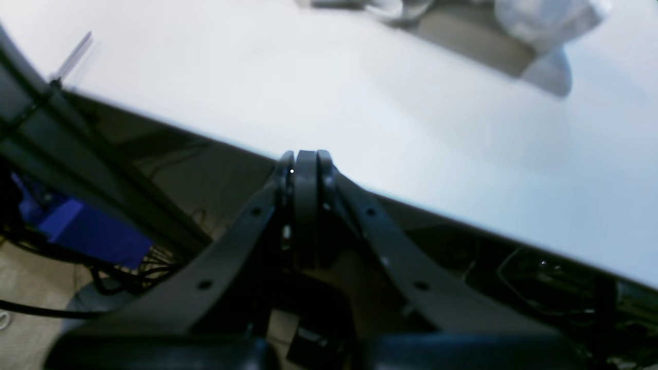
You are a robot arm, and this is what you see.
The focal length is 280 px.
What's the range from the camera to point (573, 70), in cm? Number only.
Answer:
26.0
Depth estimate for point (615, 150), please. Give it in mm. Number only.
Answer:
230
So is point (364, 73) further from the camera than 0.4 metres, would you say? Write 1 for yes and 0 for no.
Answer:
0
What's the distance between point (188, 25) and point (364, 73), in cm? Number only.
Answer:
16.9
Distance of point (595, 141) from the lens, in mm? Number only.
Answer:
233
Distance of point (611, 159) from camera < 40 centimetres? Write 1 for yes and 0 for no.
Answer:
1
